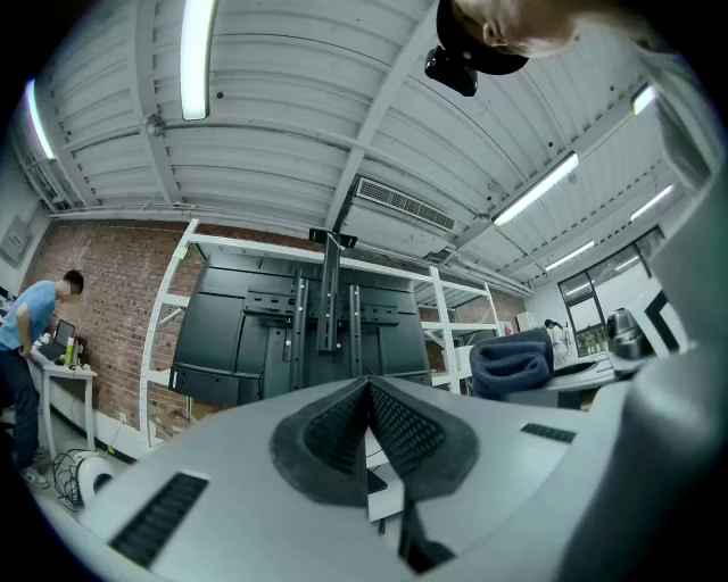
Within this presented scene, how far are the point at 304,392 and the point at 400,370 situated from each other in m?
0.77

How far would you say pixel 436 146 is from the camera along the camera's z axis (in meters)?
1.27

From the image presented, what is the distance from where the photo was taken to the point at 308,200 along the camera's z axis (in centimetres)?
183.5

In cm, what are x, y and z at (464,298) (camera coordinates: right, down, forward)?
(119.7, 8.4, 187.7)

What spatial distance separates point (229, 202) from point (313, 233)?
1.84m

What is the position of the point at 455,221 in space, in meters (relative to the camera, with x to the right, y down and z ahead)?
(1.110, -0.858, 1.859)

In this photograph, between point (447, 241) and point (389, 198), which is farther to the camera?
point (447, 241)

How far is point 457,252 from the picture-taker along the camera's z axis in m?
2.31

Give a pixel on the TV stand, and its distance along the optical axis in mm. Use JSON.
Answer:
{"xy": [331, 323], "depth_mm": 664}

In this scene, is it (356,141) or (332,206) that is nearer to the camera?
(356,141)

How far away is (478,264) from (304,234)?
8.822ft

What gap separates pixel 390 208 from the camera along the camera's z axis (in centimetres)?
166.8

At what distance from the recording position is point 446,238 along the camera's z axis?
84.99 inches

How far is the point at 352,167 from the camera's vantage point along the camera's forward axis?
1.34 m

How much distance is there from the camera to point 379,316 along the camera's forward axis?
755 millimetres

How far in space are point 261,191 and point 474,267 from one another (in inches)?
126.63

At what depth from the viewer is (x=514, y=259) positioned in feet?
9.40

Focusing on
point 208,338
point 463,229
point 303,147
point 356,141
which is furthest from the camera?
point 463,229
